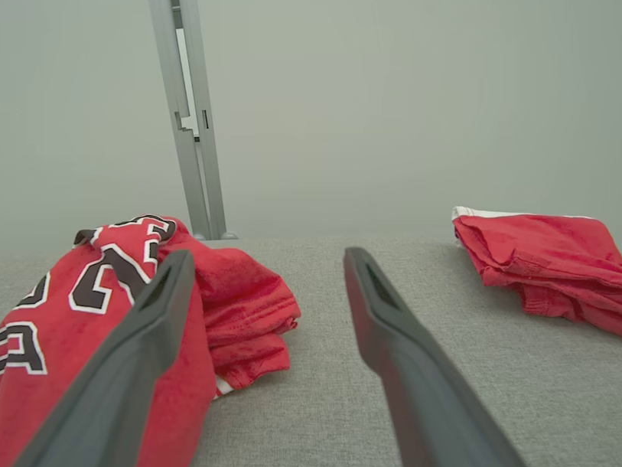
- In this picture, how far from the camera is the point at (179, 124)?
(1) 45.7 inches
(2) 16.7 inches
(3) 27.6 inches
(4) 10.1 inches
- (3) 27.6 inches
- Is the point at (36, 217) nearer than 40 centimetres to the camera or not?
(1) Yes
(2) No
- (2) No
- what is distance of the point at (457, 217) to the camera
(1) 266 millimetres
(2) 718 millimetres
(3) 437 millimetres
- (3) 437 millimetres
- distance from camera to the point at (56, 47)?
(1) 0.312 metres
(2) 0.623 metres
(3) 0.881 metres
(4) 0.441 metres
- (2) 0.623 metres
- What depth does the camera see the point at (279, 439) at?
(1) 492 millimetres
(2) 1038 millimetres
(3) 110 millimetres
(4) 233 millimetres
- (4) 233 millimetres
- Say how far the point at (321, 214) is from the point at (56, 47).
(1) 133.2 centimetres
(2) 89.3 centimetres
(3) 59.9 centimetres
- (3) 59.9 centimetres
